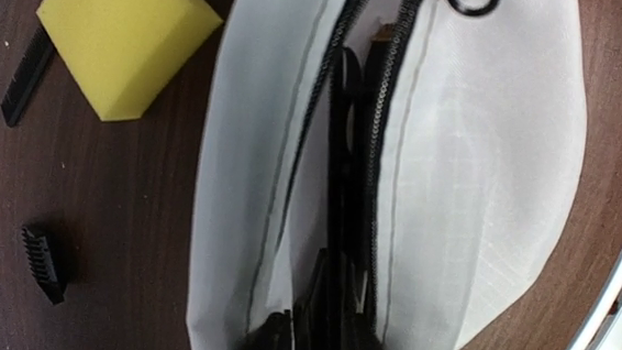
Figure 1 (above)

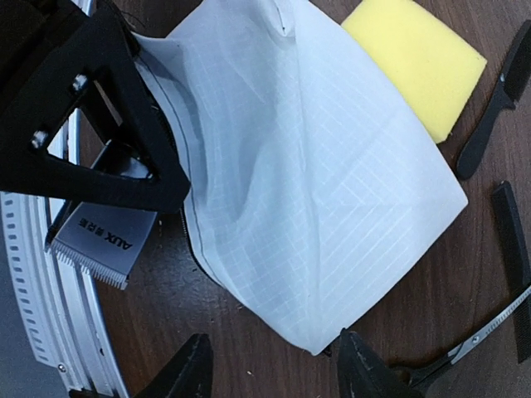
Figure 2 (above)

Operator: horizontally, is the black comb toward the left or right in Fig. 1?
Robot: left
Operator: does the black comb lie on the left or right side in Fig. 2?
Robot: right
